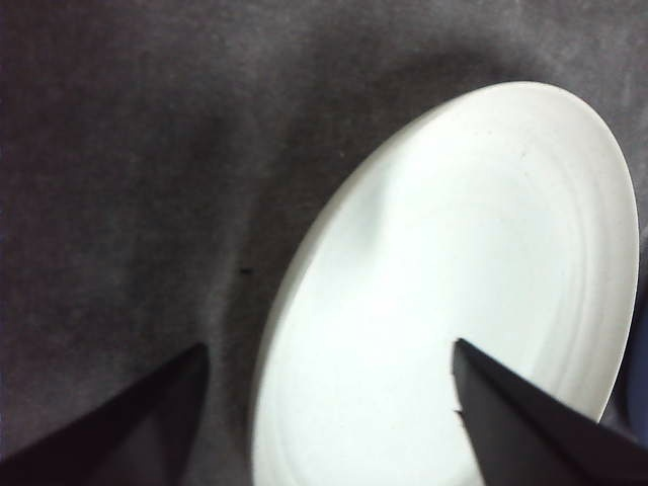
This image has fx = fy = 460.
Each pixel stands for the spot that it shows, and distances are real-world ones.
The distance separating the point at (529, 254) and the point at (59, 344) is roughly 7.2 in.
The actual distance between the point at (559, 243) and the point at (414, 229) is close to 3.7 in.
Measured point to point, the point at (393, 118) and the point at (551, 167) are 3.1 in apart.
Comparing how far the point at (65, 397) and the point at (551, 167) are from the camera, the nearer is the point at (65, 397).
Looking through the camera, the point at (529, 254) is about 8.1 in away.
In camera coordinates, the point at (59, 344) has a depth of 4.4 in.
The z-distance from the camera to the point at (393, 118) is 6.1 in.
